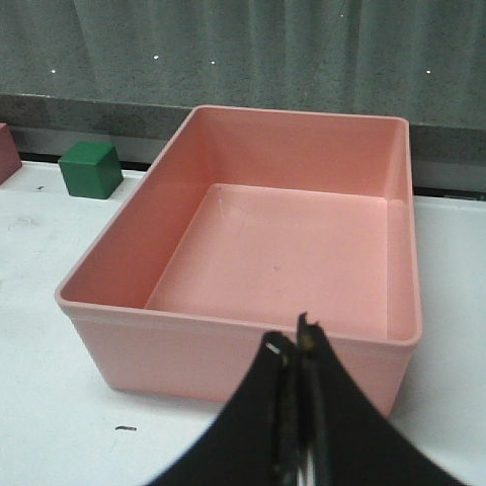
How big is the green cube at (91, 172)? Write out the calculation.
True span: about 7.2 cm
Endpoints: (82, 142), (99, 198)
Span in the image = sqrt((99 - 82)^2 + (198 - 142)^2) = 59 px
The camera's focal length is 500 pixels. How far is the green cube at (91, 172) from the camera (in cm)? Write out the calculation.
Depth = focal length * true span / span in the image = 500 * 7.2 / 59 = 61.0 cm
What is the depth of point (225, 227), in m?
0.55
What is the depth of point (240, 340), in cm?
32.2
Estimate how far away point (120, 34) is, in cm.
79.1
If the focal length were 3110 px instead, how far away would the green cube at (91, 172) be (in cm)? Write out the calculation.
Depth = focal length * true span / span in the image = 3110 * 7.2 / 59 = 379.5 cm
